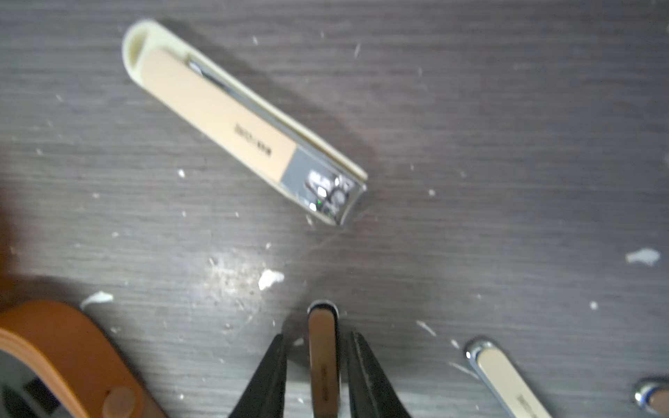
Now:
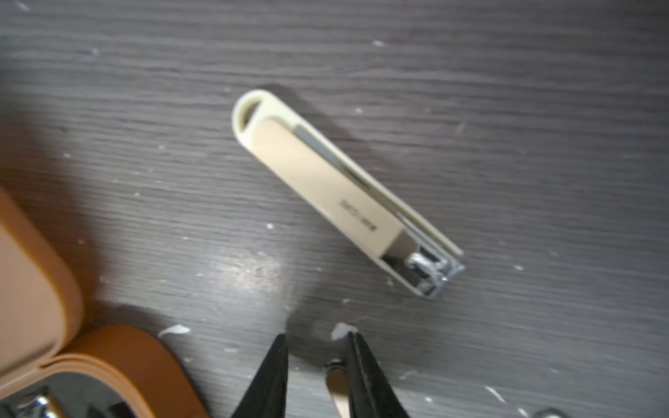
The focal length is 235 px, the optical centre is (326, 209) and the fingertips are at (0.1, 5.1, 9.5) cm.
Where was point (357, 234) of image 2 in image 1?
[255, 161]
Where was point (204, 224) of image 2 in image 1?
[114, 178]
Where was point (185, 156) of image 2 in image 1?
[84, 105]
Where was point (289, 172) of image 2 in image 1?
[182, 103]
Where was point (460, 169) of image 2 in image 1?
[361, 94]
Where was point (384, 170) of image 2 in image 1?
[288, 102]
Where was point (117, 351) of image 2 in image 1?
[28, 322]
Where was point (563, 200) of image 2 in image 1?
[464, 118]
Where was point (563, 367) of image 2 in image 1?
[486, 291]
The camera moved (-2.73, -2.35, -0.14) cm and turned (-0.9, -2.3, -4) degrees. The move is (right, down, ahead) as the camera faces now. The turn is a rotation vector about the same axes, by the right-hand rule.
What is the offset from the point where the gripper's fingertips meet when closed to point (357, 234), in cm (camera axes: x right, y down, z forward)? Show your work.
Same point in image 1: (255, 161)
Lens distortion: small
With the camera's turn undone = (255, 161) rotated by (0.9, 2.3, 4) degrees = (269, 153)
Shift in x = 269 - 357 = -88 px
Pixels from centre = 269 - 326 = -57 px
Depth = (focal length * move right - pixels from centre * move ahead) / shift = (235 * (-2.73) - (-57) * (-0.14)) / (-88) = (-641.55 - 7.98) / (-88) = -649.53 / (-88) = 7.4 cm
Right of the camera = (x - centre x) * depth / focal length = (357 - 326) * 7.4 / 235 = 1.0 cm
Down from the camera = (y - centre y) * depth / focal length = (234 - 209) * 7.4 / 235 = 0.8 cm
From the fingertips = (right, down, depth) - fingertips = (1.0, 0.8, 7.4) - (0.1, 5.1, 9.5) = (0.9, -4.3, -2.1) cm
Would closing now pinch that exact spot? no
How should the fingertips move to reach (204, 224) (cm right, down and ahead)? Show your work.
Same point in image 1: (114, 178)
Lens distortion: small
With the camera's turn undone = (114, 178) rotated by (0.9, 2.3, 4) degrees = (133, 161)
Shift in x = 133 - 204 = -71 px
Pixels from centre = 133 - 326 = -193 px
Depth = (focal length * move right - pixels from centre * move ahead) / shift = (235 * (-2.73) - (-193) * (-0.14)) / (-71) = (-641.55 - 27.02) / (-71) = -668.57 / (-71) = 9.4 cm
Right of the camera = (x - centre x) * depth / focal length = (204 - 326) * 9.4 / 235 = -4.9 cm
Down from the camera = (y - centre y) * depth / focal length = (224 - 209) * 9.4 / 235 = 0.6 cm
From the fingertips = (right, down, depth) - fingertips = (-4.9, 0.6, 9.4) - (0.1, 5.1, 9.5) = (-5.0, -4.5, -0.1) cm
Would closing now pinch that exact spot? no
